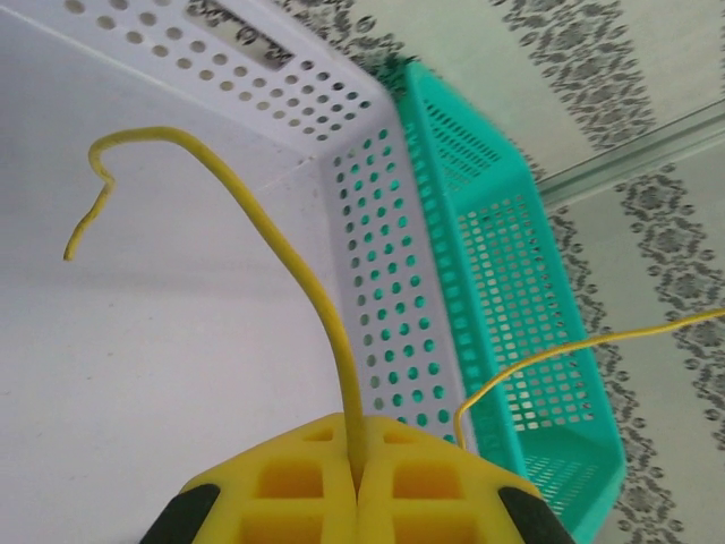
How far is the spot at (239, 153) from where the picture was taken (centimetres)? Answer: approx. 30.7 centimeters
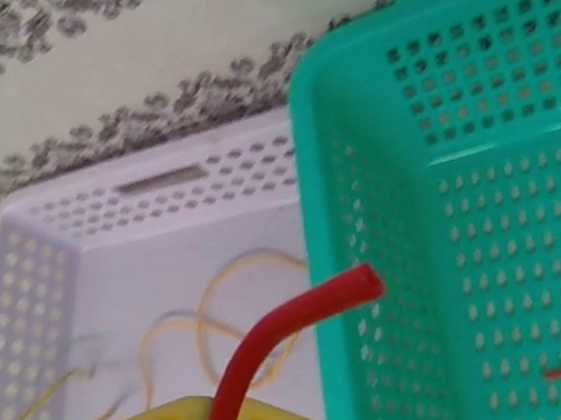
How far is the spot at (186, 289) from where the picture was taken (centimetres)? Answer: approx. 43.2 centimeters
